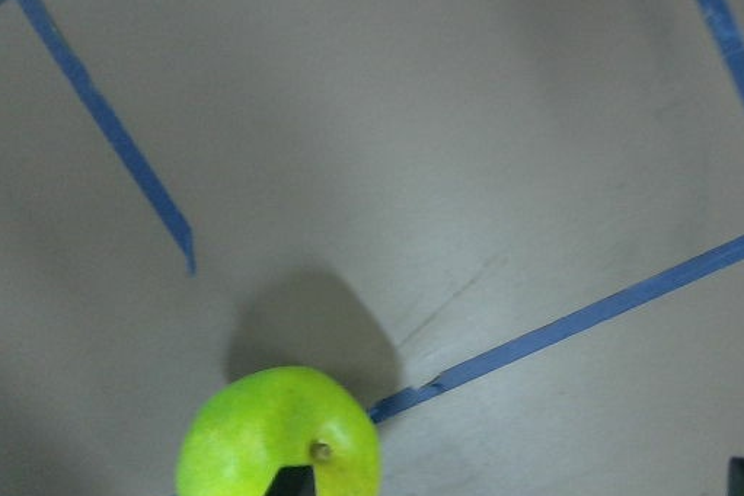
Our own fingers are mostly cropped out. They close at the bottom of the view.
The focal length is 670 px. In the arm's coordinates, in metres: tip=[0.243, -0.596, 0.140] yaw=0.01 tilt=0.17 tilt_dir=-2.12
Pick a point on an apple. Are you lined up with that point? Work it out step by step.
Apple: at (287, 415)
Spot straight below the gripper: (524, 290)
Offset right in the picture ≈ -0.092 m
Offset up in the picture ≈ -0.035 m
Picture right, in the arm's axes = (cos(yaw), sin(yaw)) = (cos(0.01), sin(0.01)) = (1.000, 0.010)
Picture up, in the arm's axes = (-sin(yaw), cos(yaw)) = (-0.010, 1.000)
Move = offset right · picture right + offset up · picture up = -0.092 · (1.000, 0.010) + (-0.035) · (-0.010, 1.000) = (-0.092, -0.036) m
Target = tip + move = (0.243, -0.596) + (-0.092, -0.036) = (0.151, -0.632) m
Length of the move = √((-0.092)² + (-0.036)²) = 0.099 m
Lined up (within 0.02 m)? 0.099 ≥ 0.02, so no
